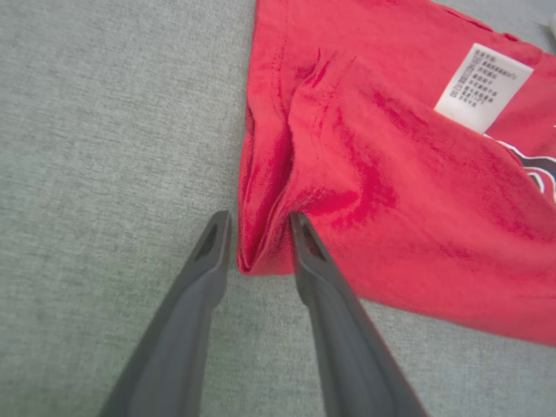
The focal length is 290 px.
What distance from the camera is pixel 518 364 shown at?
14.8 centimetres

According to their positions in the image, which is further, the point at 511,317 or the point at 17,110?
the point at 511,317

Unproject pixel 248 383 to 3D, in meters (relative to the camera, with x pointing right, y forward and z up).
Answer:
(-0.012, 0.113, -0.069)

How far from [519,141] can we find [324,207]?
0.496 ft

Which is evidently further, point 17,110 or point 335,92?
point 335,92

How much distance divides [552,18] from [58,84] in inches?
14.88

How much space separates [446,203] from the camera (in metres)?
0.146

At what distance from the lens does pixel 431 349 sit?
13.6 cm

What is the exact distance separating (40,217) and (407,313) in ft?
0.532

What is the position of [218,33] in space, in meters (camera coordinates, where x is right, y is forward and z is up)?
(-0.030, 0.141, 0.090)

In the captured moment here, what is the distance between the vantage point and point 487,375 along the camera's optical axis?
142 millimetres

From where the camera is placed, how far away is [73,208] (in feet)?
0.340

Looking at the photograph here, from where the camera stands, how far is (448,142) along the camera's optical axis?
0.489 feet

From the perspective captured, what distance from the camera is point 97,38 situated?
0.123 metres

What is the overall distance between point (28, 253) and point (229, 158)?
82 mm

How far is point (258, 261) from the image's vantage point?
0.117 metres

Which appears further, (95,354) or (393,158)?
(393,158)

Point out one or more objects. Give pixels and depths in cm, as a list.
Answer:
- jersey (392, 173): 13.4 cm
